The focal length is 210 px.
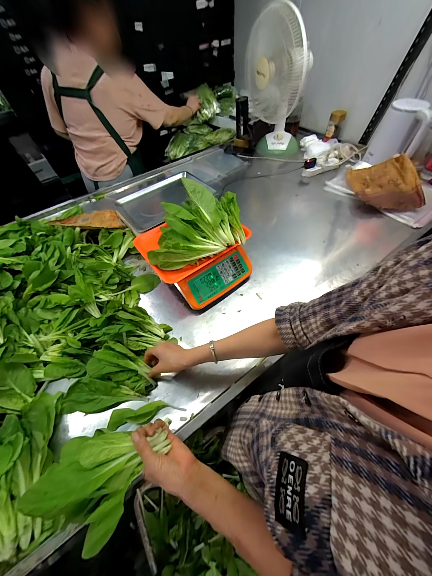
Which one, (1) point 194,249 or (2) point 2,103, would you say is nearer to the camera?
(1) point 194,249

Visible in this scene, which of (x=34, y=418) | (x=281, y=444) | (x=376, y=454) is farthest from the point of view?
(x=34, y=418)

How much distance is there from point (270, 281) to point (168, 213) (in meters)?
0.372

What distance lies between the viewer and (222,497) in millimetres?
307

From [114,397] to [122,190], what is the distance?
37.62 inches

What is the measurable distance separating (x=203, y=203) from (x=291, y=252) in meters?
0.356

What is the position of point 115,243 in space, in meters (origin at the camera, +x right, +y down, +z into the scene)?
(-0.354, -0.158, 0.725)

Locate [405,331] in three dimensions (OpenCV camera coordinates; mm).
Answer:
(159, 36, 172)

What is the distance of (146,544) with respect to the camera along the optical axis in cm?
70.0

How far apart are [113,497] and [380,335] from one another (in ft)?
1.346

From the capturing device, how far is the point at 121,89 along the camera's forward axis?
88.0cm

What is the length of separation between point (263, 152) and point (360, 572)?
1336mm

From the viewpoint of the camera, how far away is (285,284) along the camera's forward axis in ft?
2.158

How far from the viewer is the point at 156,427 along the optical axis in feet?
1.167

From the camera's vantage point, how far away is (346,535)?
0.139 metres

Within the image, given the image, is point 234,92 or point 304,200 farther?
point 234,92

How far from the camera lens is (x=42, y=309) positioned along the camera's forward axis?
567 mm

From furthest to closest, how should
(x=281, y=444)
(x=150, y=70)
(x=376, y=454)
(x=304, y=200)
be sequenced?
(x=150, y=70) > (x=304, y=200) > (x=281, y=444) > (x=376, y=454)

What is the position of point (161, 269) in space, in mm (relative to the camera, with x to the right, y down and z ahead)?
(-145, -48, 546)

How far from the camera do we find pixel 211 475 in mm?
328

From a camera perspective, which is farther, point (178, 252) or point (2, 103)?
point (2, 103)

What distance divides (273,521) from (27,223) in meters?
1.066

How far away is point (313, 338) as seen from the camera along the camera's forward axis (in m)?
0.327
